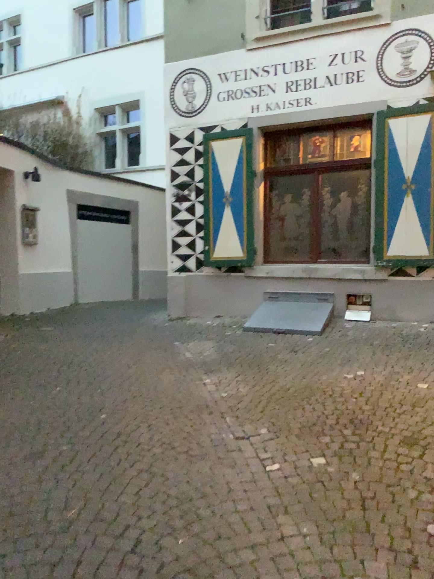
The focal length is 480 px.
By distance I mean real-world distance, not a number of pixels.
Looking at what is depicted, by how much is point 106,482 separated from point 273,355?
2819mm

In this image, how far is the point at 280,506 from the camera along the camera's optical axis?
225cm

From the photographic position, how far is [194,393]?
387 centimetres

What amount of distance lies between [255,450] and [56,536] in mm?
1257

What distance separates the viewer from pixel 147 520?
6.84 feet

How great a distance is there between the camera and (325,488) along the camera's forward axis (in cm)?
240

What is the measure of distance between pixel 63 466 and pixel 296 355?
2868mm

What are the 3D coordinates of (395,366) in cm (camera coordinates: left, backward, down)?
(-158, -422, 73)

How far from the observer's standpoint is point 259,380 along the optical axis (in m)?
4.18

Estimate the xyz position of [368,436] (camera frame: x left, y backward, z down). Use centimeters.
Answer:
(-94, -294, 94)

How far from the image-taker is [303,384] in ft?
13.0

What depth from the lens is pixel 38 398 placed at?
11.7 ft

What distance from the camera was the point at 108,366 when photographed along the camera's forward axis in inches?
178

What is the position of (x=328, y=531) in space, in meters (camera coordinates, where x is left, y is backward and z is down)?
(-0.48, -2.06, 1.07)

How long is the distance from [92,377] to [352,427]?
2.21m

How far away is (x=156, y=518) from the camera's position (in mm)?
2107

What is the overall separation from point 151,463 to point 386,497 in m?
1.21
